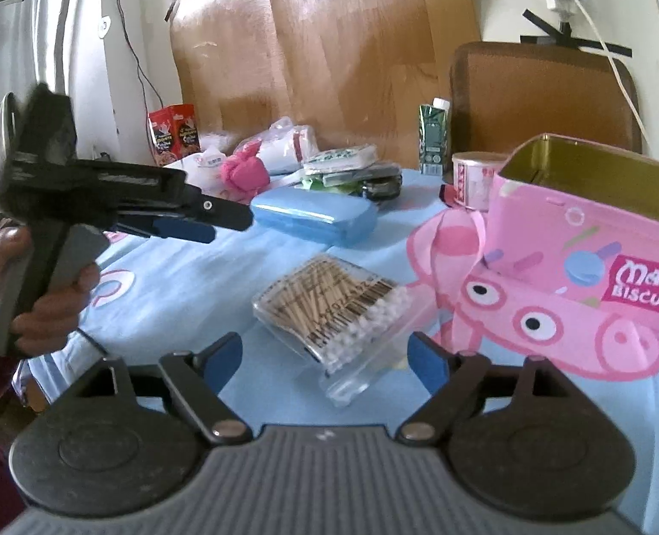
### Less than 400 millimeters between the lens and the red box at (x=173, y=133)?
No

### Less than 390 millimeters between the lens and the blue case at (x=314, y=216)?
Yes

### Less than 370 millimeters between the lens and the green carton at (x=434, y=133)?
No

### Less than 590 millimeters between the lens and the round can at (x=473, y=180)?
Yes

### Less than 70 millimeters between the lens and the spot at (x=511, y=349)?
No

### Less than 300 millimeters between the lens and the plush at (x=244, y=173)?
No

